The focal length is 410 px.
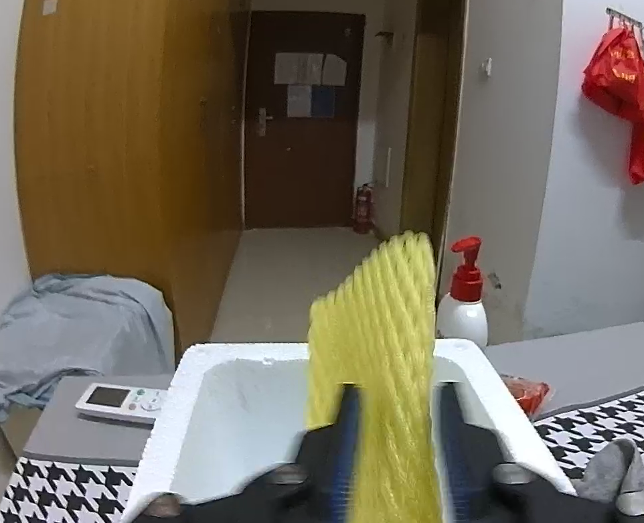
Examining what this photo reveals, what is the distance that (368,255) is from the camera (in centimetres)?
323.1

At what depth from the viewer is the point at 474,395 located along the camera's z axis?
0.195 meters

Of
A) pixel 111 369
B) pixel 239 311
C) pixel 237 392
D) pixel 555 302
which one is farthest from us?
pixel 239 311

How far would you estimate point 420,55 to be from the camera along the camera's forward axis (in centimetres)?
247.1

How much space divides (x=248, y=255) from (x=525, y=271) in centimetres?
223.0

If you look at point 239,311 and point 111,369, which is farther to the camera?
point 239,311

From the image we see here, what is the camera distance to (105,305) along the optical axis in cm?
114.9

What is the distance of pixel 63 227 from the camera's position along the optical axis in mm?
1232

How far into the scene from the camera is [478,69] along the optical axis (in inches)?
66.59

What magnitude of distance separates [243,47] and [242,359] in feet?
11.435

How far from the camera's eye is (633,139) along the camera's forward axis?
1.180 metres

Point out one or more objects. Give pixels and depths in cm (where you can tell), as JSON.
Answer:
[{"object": "yellow foam net sleeve", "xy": [378, 372]}, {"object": "open white foam box", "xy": [194, 406], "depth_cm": 19.0}, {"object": "remote", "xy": [120, 400], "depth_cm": 40.1}]

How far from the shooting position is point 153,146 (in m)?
1.189

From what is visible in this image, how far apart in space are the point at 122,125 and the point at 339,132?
9.053 feet

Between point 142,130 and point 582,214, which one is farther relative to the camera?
point 582,214

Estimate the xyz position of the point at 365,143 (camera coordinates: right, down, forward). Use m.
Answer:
(0.384, -1.104, 3.743)

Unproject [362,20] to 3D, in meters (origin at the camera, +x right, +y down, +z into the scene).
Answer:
(0.278, -2.231, 3.340)

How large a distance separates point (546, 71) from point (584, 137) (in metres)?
0.274
